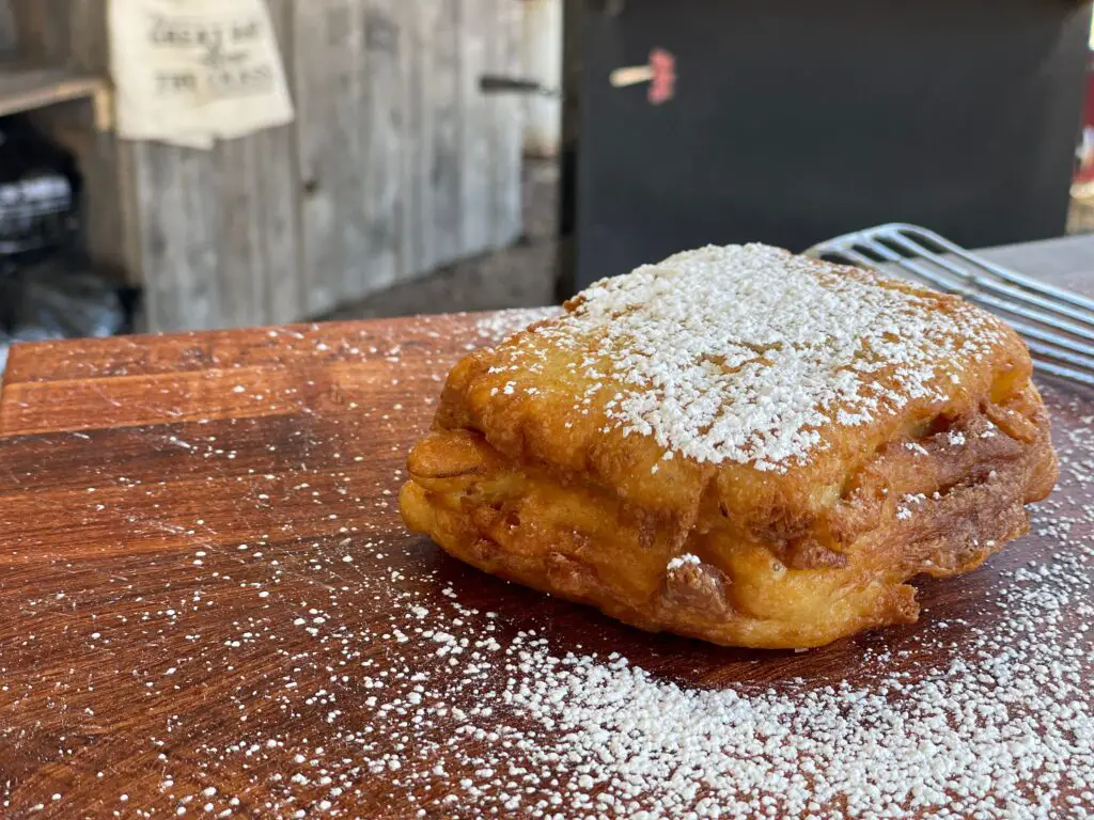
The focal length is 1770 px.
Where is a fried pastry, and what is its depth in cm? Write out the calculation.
Position in the image: (738, 447)
Edges: (410, 469), (1045, 430)
Size in pixels = √((1045 - 410)² + (469 - 430)²) = 636 px
Real size ≈ 13.0 cm
Depth = focal length × real size / size in pixels = 1770 × 13.0 / 636 = 36.2 cm
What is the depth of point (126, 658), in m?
0.344
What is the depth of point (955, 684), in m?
0.344
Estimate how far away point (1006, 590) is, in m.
0.374
